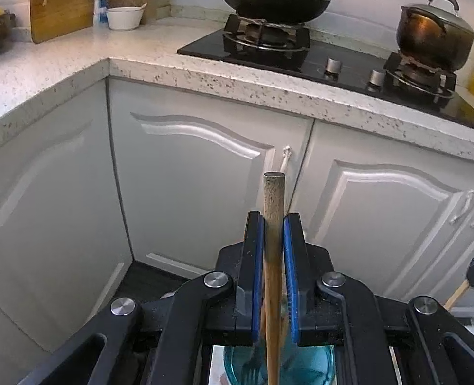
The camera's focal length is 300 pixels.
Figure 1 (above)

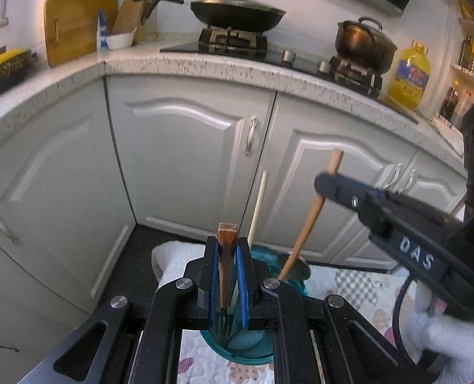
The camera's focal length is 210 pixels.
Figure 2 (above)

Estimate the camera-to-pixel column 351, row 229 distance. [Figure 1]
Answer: I'd say 68.6 cm.
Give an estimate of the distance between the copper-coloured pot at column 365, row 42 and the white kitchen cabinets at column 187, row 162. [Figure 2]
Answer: 68.8 cm
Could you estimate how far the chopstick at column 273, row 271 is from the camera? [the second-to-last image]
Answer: 12.2 cm, roughly.
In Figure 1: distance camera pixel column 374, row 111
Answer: Roughly 47.5 cm from the viewpoint.
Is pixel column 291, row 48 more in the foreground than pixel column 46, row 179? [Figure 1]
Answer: No
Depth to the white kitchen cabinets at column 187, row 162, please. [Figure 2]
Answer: Depth: 59.9 cm.
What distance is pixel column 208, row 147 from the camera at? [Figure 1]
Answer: I'd estimate 63.2 cm.
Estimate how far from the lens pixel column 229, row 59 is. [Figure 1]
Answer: Somewhere near 57.0 cm.
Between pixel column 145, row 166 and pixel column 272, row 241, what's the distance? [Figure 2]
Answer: That's roughly 55.2 cm.
